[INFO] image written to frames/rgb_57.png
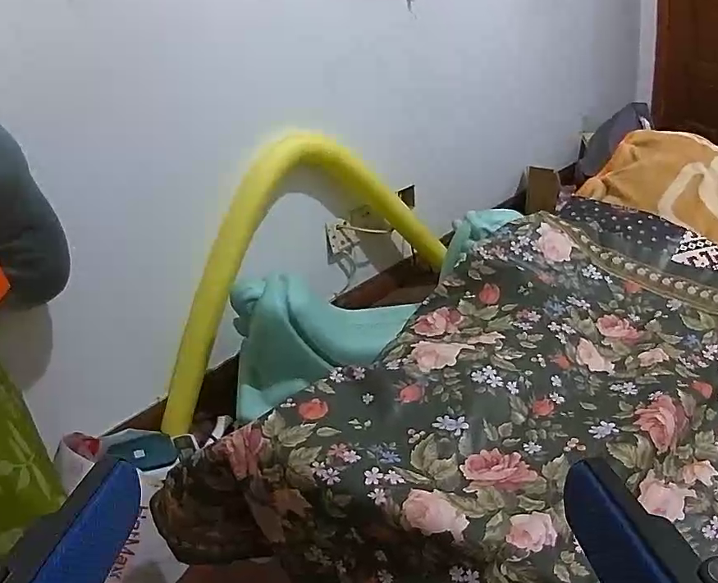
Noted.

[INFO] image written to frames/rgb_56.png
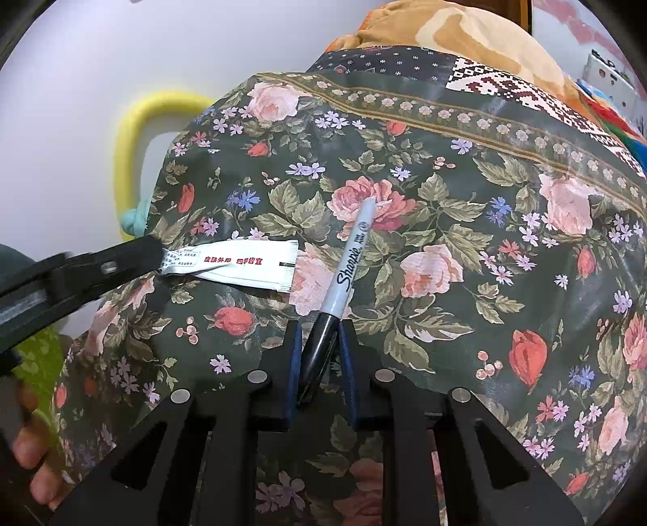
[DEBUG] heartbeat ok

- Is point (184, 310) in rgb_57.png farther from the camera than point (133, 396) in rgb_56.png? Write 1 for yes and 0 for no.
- 1
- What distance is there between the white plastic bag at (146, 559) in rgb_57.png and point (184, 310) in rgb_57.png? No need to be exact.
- Around 50 cm
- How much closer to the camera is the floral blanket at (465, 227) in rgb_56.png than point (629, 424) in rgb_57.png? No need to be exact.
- 25 cm
